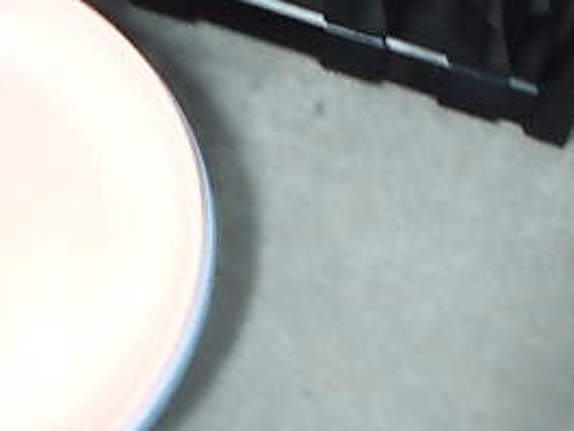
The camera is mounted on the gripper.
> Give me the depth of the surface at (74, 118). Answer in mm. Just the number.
363
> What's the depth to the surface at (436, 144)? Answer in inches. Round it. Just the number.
14
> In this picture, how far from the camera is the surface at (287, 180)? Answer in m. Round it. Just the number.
0.36
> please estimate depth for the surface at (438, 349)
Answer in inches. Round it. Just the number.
13
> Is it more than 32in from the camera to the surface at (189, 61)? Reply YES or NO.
NO
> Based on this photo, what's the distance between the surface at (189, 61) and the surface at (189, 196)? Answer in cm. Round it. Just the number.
8
